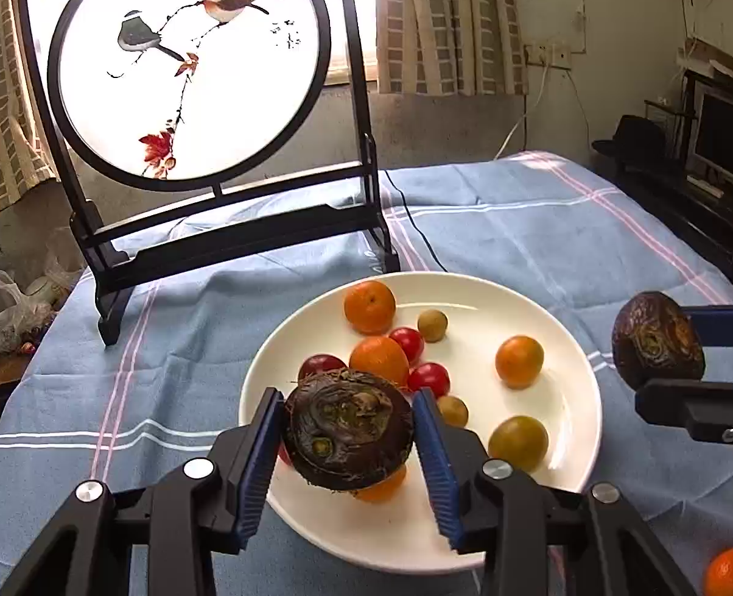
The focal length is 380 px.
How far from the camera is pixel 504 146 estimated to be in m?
1.01

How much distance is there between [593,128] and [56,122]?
1.48 metres

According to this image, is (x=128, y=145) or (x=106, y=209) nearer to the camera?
(x=128, y=145)

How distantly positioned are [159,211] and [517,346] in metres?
0.38

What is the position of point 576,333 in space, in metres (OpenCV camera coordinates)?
(0.195, 0.031, 0.306)

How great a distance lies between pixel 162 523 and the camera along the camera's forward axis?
0.179 ft

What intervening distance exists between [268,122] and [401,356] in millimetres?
273

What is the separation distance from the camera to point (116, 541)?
0.178 ft

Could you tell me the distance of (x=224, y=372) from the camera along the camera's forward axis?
0.32 m

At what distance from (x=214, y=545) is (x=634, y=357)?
13.4 cm

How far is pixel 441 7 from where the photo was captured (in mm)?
696

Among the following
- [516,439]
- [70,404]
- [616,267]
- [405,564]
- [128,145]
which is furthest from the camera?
[616,267]

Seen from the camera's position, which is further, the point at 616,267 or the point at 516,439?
the point at 616,267

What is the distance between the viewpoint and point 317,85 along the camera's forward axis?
345 millimetres

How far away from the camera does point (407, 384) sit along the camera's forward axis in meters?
0.26

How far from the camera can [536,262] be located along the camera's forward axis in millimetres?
403

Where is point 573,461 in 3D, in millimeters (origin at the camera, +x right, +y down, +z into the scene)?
(132, 101, 194)

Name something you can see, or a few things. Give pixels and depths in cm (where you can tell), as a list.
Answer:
- black-framed round bird screen (187, 58): 28.3 cm
- white plate (564, 448): 21.2 cm
- black cable (421, 237)
- dark brown round fruit (349, 429): 10.4 cm
- plastic bag (8, 308)
